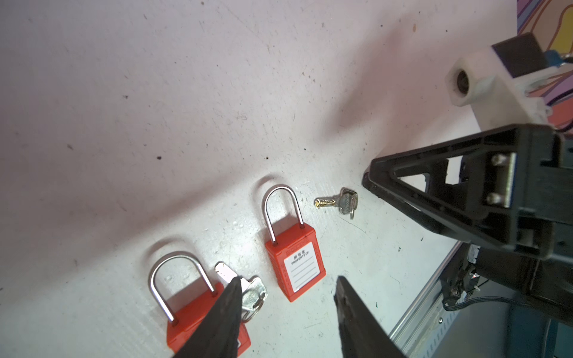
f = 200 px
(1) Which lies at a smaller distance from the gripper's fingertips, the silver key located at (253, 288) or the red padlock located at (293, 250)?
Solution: The red padlock.
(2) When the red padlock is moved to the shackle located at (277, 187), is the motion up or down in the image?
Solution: Up.
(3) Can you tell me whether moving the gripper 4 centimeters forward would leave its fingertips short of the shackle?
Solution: Yes.
